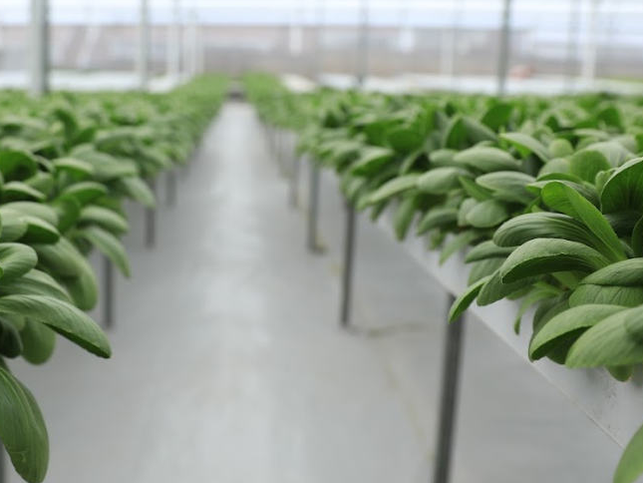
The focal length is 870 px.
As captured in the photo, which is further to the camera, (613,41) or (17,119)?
(613,41)

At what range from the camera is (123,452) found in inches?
100

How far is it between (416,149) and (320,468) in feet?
3.12

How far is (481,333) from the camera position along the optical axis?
3888 millimetres

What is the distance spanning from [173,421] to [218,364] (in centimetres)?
56

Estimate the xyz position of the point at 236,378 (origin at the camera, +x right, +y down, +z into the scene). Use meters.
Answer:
(-0.31, 0.50, 3.18)

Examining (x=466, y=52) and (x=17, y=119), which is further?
(x=466, y=52)

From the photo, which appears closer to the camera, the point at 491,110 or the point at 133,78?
the point at 491,110

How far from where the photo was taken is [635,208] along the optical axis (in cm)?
129

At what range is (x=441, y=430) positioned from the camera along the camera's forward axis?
7.13ft

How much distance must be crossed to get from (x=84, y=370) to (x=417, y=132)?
1.62 m

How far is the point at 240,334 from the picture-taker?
3.68 meters

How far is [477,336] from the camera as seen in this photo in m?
3.86

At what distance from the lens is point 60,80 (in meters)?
16.7

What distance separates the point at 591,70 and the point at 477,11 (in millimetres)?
4375

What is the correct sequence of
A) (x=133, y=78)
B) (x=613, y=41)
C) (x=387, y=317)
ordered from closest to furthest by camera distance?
(x=387, y=317)
(x=133, y=78)
(x=613, y=41)

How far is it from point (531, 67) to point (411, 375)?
77.1ft

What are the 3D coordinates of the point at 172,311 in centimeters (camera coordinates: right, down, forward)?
(-68, 32, 396)

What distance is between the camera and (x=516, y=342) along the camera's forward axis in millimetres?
1471

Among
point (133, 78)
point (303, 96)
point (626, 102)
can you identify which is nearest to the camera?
point (626, 102)

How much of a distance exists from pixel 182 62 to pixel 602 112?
23.1 meters

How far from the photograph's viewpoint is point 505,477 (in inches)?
101

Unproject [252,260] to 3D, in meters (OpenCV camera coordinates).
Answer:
(-0.40, 0.11, 5.03)
